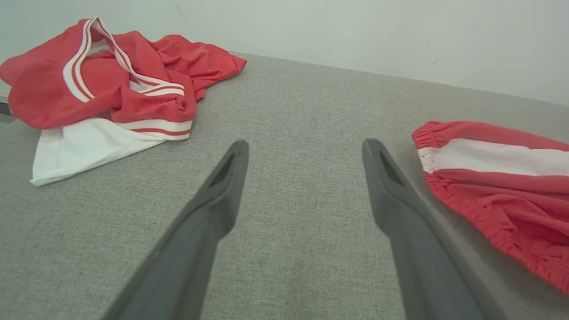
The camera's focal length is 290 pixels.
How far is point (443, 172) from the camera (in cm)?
25.2
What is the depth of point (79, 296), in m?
0.168
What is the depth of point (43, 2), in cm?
64.4
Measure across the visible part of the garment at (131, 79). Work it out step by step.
Physical size ≈ 23.7 cm
Opposite edges: (17, 117), (223, 50)
Size in the image = √((223 − 17)² + (117 − 50)²) = 217 px
